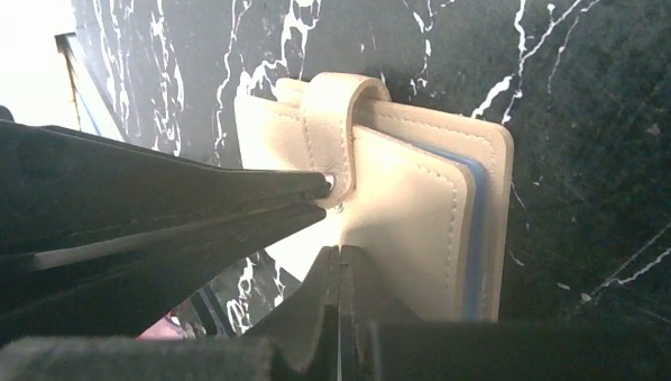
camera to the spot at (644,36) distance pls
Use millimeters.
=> 83 millimeters.
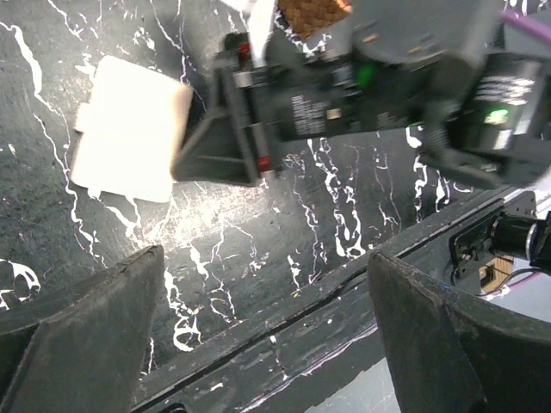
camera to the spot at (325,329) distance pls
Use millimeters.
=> 453 millimeters.
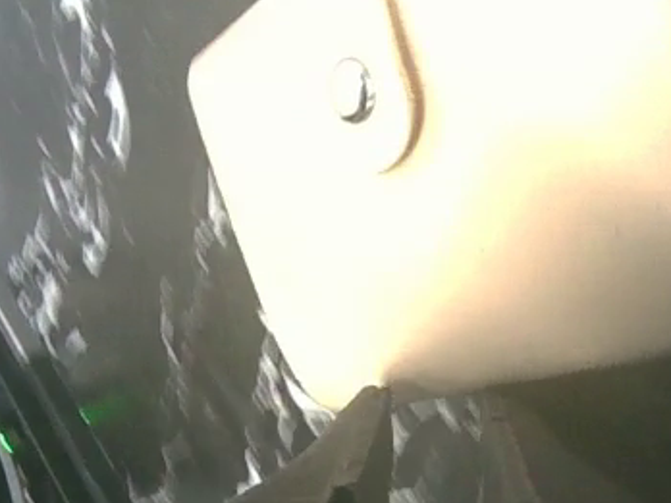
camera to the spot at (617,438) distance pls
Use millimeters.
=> 129 millimeters.
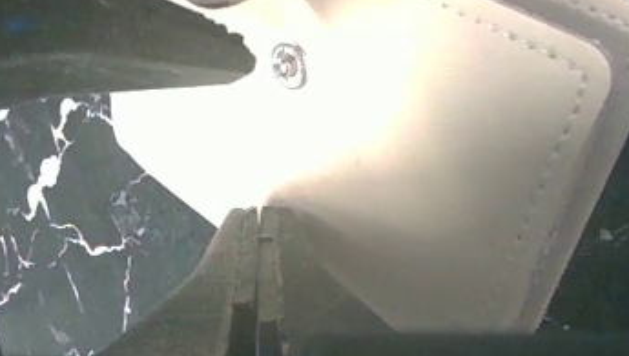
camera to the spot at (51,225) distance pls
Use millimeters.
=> 255 millimeters.
